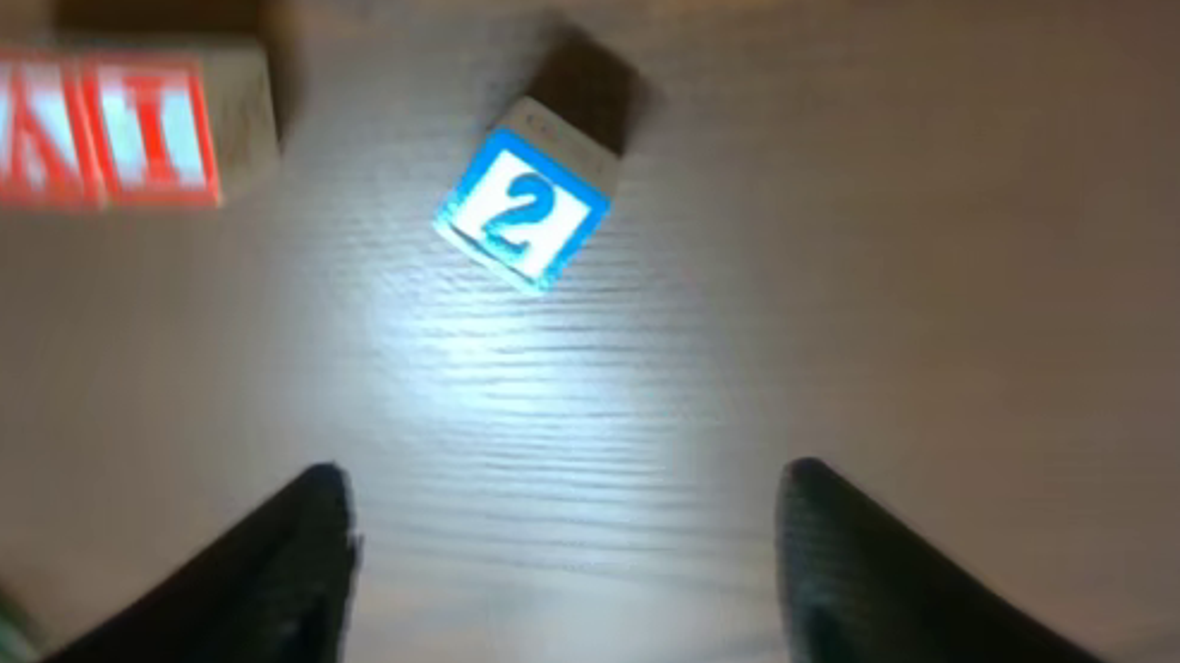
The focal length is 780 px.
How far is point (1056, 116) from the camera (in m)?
0.17
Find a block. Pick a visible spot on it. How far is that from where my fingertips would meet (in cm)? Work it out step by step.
Where the fingertips would meet: at (553, 521), depth ≈ 9.5 cm
Block: at (527, 204), depth ≈ 16.4 cm
Ahead = object depth − fingertip depth = 16.4 − 9.5 = 6.9 cm
Right of the fingertips ≈ -0.6 cm
Down from the fingertips ≈ -4.1 cm
Total distance = √(ahead² + right² + down²) = √(6.9² + (-0.6)² + (-4.1)²) = 8.0 cm
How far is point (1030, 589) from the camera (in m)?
0.22
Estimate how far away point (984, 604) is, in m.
0.06
